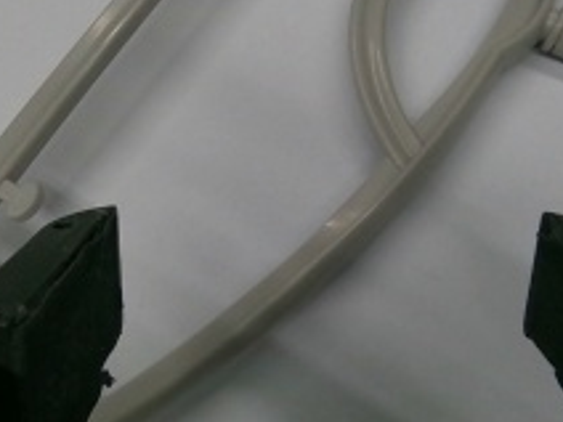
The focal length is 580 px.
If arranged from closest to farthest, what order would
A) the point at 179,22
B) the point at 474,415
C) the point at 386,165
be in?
the point at 474,415
the point at 386,165
the point at 179,22

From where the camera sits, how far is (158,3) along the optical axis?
0.614 feet

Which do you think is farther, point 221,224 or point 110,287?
point 221,224

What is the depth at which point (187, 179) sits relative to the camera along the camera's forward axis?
159 mm

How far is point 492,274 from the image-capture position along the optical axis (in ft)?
0.463

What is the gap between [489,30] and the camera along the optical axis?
172 millimetres

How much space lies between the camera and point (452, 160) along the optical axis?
0.510 feet

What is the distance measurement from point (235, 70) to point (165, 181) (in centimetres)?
4.2

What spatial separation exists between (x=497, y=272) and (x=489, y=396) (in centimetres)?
3.0

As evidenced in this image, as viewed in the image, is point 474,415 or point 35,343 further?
point 474,415

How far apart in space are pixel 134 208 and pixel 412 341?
8.0 cm

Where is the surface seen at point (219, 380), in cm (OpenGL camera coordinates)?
(-1.5, -3.9, -13.4)

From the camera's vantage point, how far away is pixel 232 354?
13.6cm

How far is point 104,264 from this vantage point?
8.6cm

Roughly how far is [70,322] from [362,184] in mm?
92

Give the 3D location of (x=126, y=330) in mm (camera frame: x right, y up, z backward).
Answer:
(-38, -29, -141)

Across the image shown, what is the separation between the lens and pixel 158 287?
0.145 metres

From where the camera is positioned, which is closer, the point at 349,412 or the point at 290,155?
the point at 349,412

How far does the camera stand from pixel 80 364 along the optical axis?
0.252 feet

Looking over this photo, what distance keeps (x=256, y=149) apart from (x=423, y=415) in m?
0.080

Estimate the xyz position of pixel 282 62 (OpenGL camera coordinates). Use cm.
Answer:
(0.0, 4.5, -17.4)

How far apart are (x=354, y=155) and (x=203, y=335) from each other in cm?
6.3

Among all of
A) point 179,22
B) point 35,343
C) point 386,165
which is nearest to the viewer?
point 35,343
